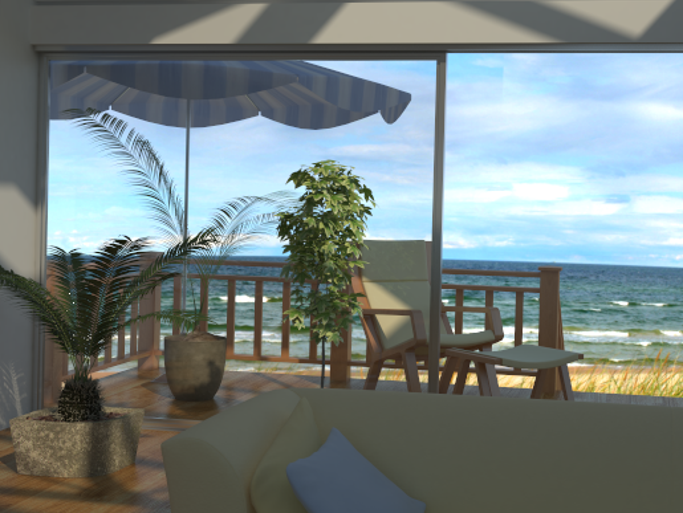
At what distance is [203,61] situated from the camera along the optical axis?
6.11m

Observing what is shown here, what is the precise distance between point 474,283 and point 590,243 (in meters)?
1.27

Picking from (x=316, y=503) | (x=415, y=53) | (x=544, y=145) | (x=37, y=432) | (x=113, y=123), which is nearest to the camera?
(x=316, y=503)

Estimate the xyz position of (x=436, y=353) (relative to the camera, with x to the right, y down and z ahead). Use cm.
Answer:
(48, 48, 585)

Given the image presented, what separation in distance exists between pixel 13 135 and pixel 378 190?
1903 millimetres

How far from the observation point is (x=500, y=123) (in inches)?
478

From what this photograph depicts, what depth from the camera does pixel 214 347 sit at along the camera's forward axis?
616cm

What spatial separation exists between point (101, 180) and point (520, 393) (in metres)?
3.07

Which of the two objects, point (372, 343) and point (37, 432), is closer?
point (37, 432)

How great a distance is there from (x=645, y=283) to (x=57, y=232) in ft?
23.9

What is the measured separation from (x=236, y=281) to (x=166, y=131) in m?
0.87

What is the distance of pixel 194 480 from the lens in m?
2.82

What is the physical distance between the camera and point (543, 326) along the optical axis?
25.1 feet

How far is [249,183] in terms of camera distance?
6.08m

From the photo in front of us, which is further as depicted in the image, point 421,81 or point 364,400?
point 421,81

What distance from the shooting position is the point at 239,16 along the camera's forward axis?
593 cm

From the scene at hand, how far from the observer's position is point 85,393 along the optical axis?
5223 millimetres

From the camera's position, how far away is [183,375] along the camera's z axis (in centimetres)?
621

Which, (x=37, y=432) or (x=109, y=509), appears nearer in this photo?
(x=109, y=509)

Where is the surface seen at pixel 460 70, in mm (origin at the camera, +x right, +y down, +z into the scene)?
(1240, -1928, 12129)

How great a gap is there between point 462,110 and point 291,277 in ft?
23.1

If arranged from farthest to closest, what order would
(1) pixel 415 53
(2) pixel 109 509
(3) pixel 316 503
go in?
(1) pixel 415 53 → (2) pixel 109 509 → (3) pixel 316 503

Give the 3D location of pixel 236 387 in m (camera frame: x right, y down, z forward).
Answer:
(-0.54, 0.68, 6.14)
